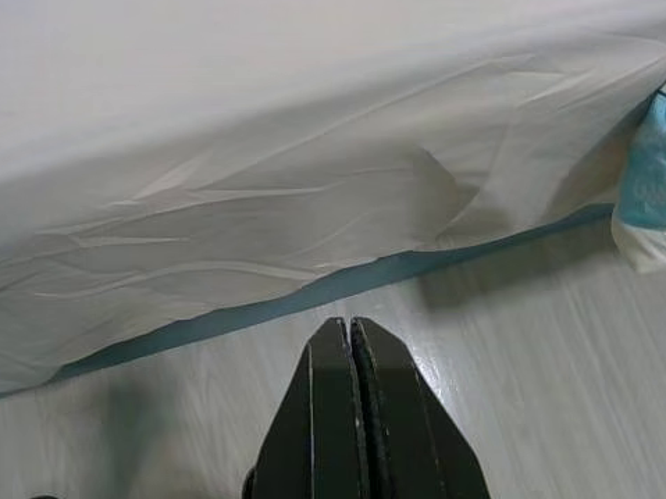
does the spot at pixel 658,221 sit closer to the lens than the wood floor at 579,407 does
a: No
b: Yes
Answer: b
does the spot at pixel 29,20 sit closer to the lens than the spot at pixel 159,426 does
a: No
b: Yes
Answer: b
does the spot at pixel 200,116 sit closer to the lens than the spot at pixel 150,435 does
a: Yes
b: No
Answer: a
does the spot at pixel 71,444 sit closer to the lens than the spot at pixel 32,305 does
a: Yes
b: No
Answer: b
Give an estimate of the distance between the wood floor at 579,407 and the spot at pixel 200,116.
a: 59.5 cm
b: 25.0 cm
c: 38.5 cm
Answer: a
